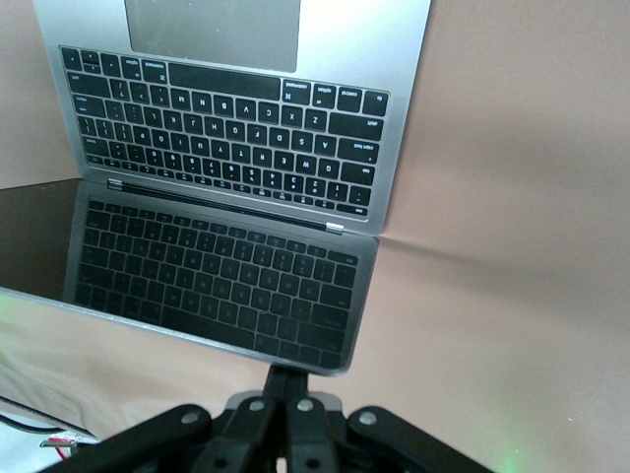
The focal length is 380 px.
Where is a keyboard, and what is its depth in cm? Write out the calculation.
Location: (272, 138)
Opposite edges: (206, 187), (225, 70)
Size in pixels = √((225 − 206)² + (187 − 70)²) = 119 px
Real size ≈ 10.2 cm
Distance from the camera = focal length × real size ÷ size in pixels = 380 × 10.2 ÷ 119 = 32.6 cm
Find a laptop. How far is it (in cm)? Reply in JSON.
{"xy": [234, 127], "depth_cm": 31.0}
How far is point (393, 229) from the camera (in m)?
0.329
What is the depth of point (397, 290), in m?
0.359
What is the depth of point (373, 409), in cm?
11.1
